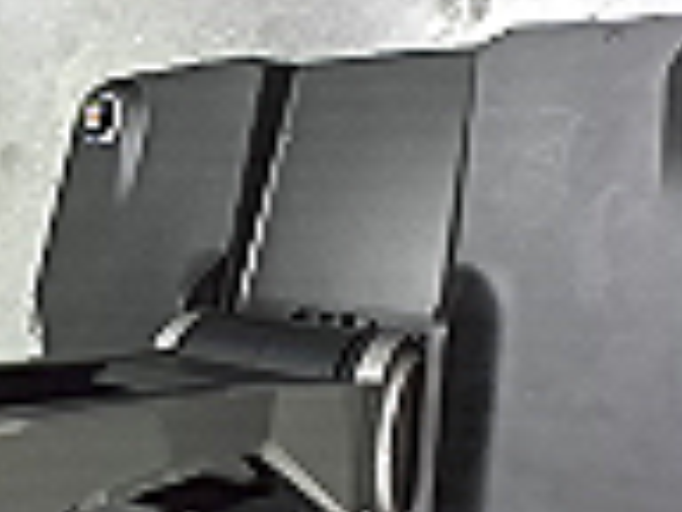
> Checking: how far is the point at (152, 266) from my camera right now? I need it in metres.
About 0.565 m
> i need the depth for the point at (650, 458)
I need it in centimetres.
About 38.2 cm
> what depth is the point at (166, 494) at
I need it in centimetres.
About 32.1 cm
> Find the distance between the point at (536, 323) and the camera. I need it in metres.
About 0.417 m
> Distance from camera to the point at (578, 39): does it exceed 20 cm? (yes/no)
Yes
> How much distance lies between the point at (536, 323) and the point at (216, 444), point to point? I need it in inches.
About 9.2 in
